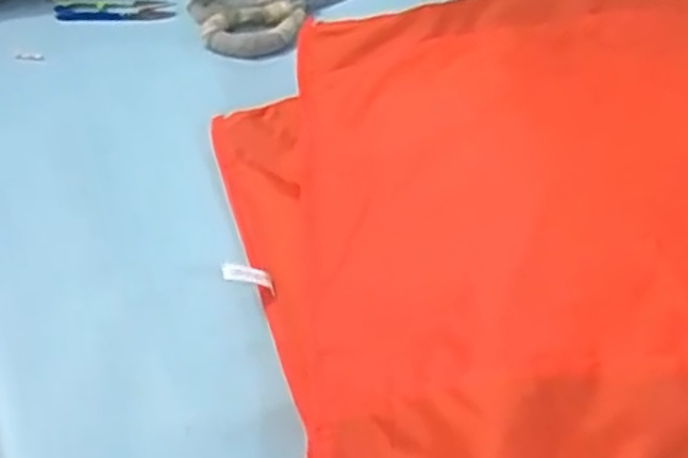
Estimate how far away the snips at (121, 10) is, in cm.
85.2
